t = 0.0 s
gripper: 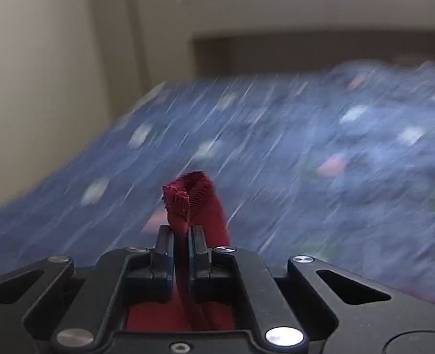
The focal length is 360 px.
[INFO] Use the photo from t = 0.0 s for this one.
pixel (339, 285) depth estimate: 8.5 centimeters
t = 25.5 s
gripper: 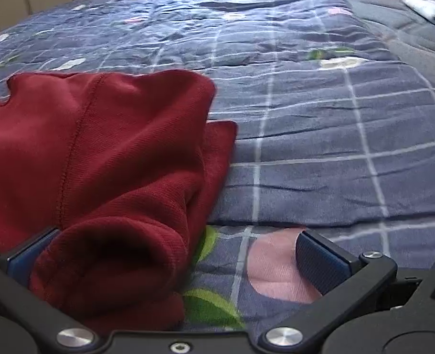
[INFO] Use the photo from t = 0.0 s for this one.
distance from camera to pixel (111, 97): 189.9 centimeters
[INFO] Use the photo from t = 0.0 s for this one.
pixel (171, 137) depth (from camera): 77.5 centimeters
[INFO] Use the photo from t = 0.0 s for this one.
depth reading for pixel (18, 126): 134.1 centimeters
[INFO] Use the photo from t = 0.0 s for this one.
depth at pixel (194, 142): 73.8 centimeters
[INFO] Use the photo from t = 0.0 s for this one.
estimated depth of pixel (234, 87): 106.2 centimeters
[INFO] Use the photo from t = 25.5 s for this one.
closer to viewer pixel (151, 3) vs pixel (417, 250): pixel (417, 250)
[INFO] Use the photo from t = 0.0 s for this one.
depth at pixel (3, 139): 127.4 centimeters
